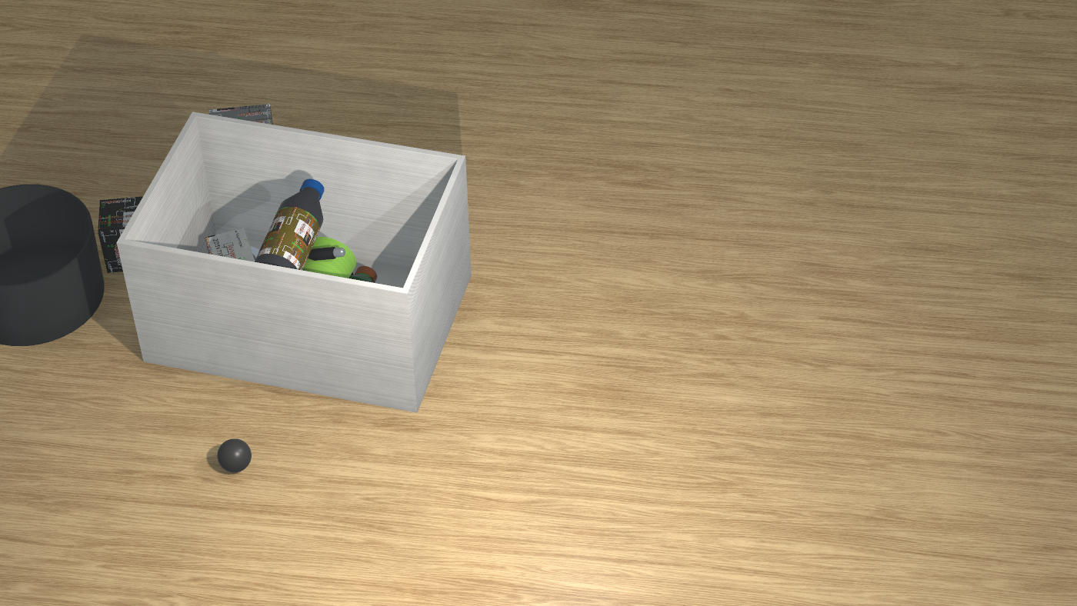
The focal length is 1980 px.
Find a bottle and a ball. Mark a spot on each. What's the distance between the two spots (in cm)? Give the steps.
Bottle: at (294, 228), depth ≈ 253.1 cm
Ball: at (234, 455), depth ≈ 247.4 cm
Offset across the image ≈ 29.3 cm
Depth offset = 253.1 - 247.4 = 5.7 cm
Straight-line distance = sqrt(offset across the image^2 + depth offset^2) = sqrt(29.3^2 + 5.7^2) = 29.8 cm
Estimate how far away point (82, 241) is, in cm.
275.5
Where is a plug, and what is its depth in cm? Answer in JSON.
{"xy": [326, 253], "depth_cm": 255.8}
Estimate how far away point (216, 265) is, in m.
2.465
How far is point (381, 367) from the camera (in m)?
2.524
